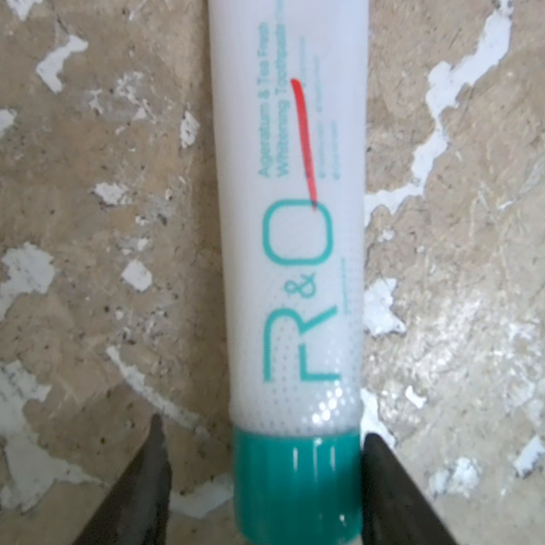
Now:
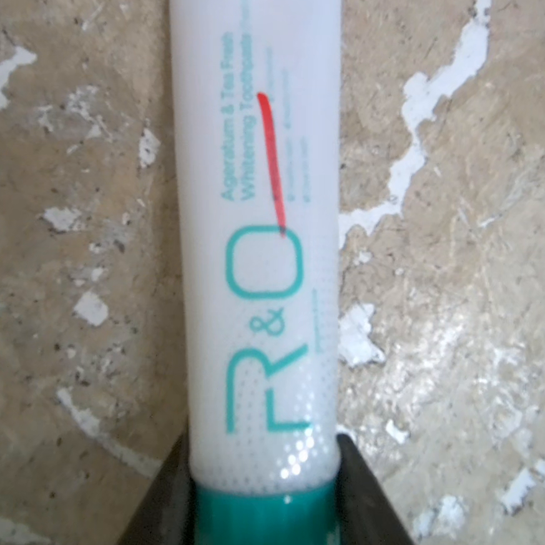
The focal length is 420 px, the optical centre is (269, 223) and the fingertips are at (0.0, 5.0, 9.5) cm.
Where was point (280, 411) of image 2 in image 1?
[312, 364]
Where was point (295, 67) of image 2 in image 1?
[326, 55]
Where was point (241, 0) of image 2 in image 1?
out of view
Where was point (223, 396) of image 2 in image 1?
[261, 349]
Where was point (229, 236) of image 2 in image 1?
[265, 209]
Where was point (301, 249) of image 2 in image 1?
[331, 221]
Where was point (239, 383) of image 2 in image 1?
[275, 338]
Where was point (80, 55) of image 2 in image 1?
[127, 44]
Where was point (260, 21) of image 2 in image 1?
[293, 12]
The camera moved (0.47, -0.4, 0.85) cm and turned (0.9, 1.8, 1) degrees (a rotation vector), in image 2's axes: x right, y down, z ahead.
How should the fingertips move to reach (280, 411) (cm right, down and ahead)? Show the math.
Match in image 1: (312, 364)
Lens distortion: small
Corrected for the turn = (312, 364) rotated by (-0.9, -1.8, -1) degrees = (301, 370)
Shift in y = 370 − 411 = -41 px
Pixels from centre = 370 − 223 = 147 px
Depth = (focal length × move down − pixels from centre × move ahead) ÷ shift = (420 × (-0.4) − 147 × 0.85) ÷ (-41) = (-168 − 124.95) ÷ (-41) = -292.95 ÷ (-41) = 7.1 cm
Right of the camera ≈ 0.2 cm
Down from the camera ≈ 3.0 cm
Offset = (right, down, depth) − fingertips = (0.2, 3.0, 7.1) − (0.0, 5.0, 9.5) = (0.2, -2.0, -2.4) cm
Is that point where the fingertips would close? no
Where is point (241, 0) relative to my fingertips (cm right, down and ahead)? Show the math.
Match in image 1: out of view, so can't triangulate
Depth by eye ≈ 9.4 cm
Right of the camera ≈ -0.6 cm
Down from the camera ≈ -4.7 cm
Offset = (right, down, depth) − fingertips = (-0.6, -4.7, 9.4) − (0.0, 5.0, 9.5) = (-0.6, -9.7, -0.1) cm
Is that point where the fingertips would close? no
